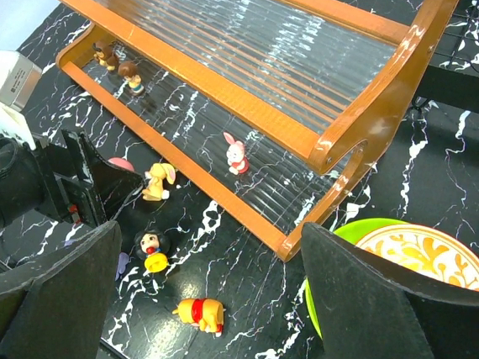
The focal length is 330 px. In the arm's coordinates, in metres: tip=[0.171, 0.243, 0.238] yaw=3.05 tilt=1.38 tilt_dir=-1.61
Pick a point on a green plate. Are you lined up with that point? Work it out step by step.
Green plate: at (353, 232)
Where the gripper would land, going straight down: (265, 306)
Error right in the image: about 0.096 m
Error up in the image: about 0.065 m
Image right, in the arm's axes = (cos(yaw), sin(yaw)) = (cos(3.05), sin(3.05)) = (-0.996, 0.091)
Image up, in the arm's axes = (-sin(yaw), cos(yaw)) = (-0.091, -0.996)
Move = error right * image right + error up * image up = 0.096 * (-0.996, 0.091) + 0.065 * (-0.091, -0.996) = (-0.102, -0.056) m
Target = tip + move = (0.171, 0.243) + (-0.102, -0.056) = (0.069, 0.187) m
Distance to move = sqrt((-0.102)^2 + (-0.056)^2) = 0.116 m
Lined up (within 0.02 m)? 0.116 >= 0.02, so no
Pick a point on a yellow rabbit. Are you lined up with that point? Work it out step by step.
Yellow rabbit: at (160, 171)
Where the gripper would land, going straight down: (265, 306)
Error right in the image: about -0.115 m
Error up in the image: about 0.162 m
Image right, in the arm's axes = (cos(yaw), sin(yaw)) = (cos(3.05), sin(3.05)) = (-0.996, 0.091)
Image up, in the arm's axes = (-sin(yaw), cos(yaw)) = (-0.091, -0.996)
Move = error right * image right + error up * image up = -0.115 * (-0.996, 0.091) + 0.162 * (-0.091, -0.996) = (0.100, -0.172) m
Target = tip + move = (0.171, 0.243) + (0.100, -0.172) = (0.271, 0.071) m
Distance to move = sqrt(0.100^2 + (-0.172)^2) = 0.199 m
Lined up (within 0.02 m)? 0.199 >= 0.02, so no
